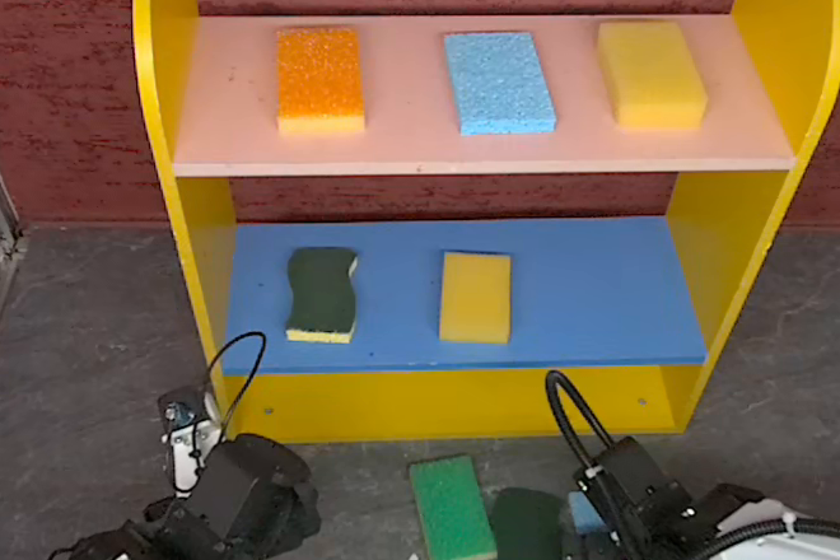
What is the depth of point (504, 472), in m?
1.01
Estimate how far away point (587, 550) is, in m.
0.84
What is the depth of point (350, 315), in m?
0.94
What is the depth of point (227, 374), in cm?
92.7
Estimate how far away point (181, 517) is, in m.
0.60
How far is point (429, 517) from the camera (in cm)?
96.0
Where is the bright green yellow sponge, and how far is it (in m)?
(458, 525), 0.950 m
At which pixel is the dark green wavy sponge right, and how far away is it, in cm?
(527, 523), 95.8 cm
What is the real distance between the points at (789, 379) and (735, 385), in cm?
6.5
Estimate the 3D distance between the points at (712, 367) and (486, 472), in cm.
26.3
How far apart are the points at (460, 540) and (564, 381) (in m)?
0.21
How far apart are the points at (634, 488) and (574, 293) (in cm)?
28.5
